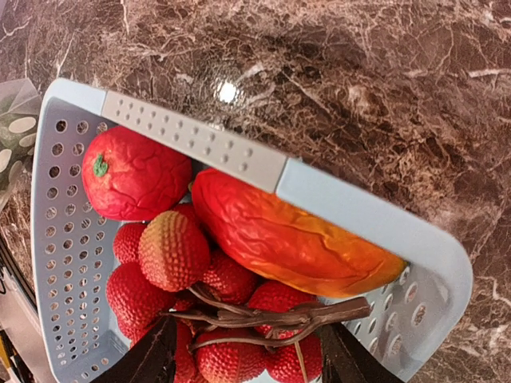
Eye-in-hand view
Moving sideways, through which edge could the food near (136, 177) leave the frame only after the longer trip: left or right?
Right

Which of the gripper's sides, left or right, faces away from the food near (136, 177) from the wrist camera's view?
Right

